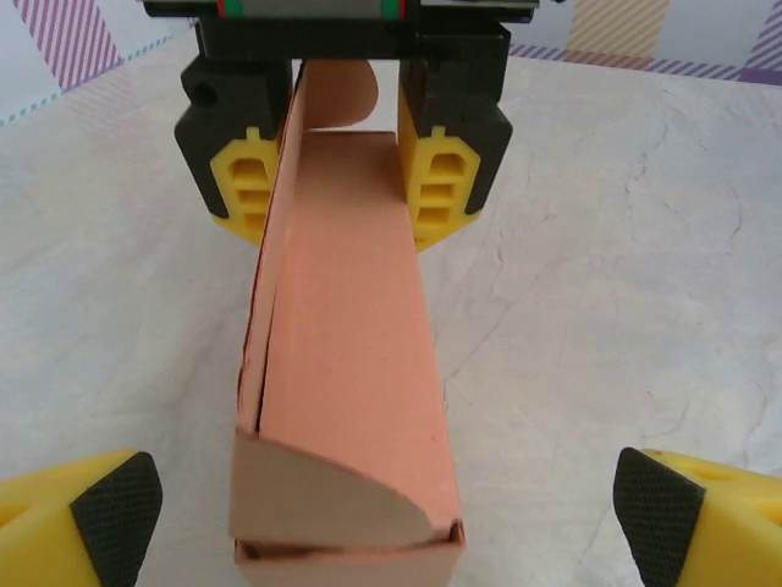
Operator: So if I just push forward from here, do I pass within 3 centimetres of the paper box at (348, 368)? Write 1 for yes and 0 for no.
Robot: 1
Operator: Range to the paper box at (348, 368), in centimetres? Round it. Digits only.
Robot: 10
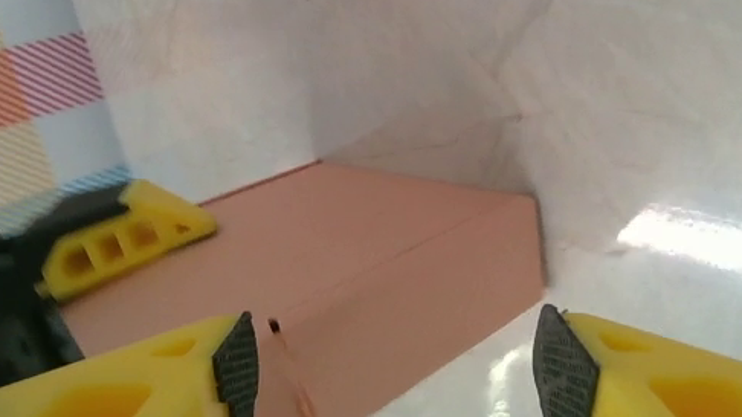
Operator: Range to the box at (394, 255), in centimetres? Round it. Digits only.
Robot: 18
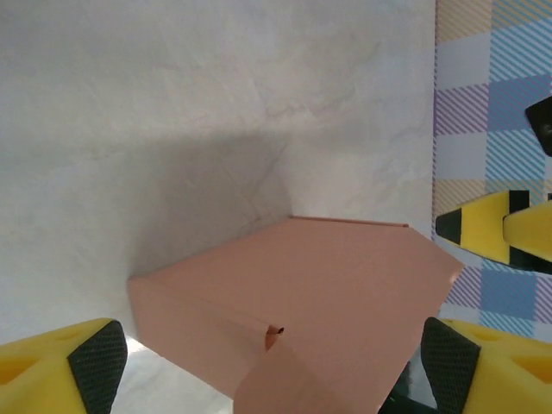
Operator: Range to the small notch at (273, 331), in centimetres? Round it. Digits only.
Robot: 13
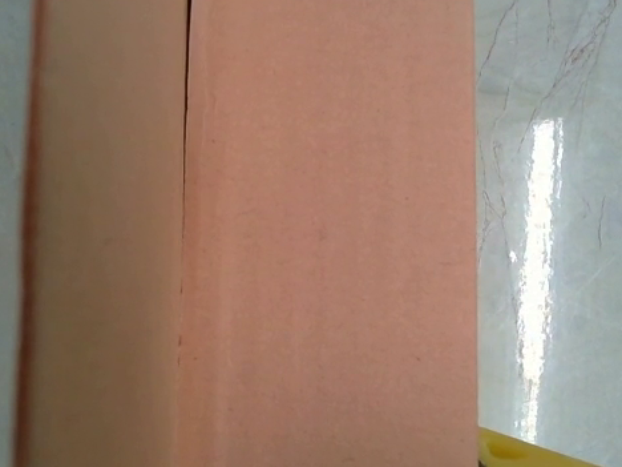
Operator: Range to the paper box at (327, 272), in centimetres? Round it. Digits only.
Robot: 7
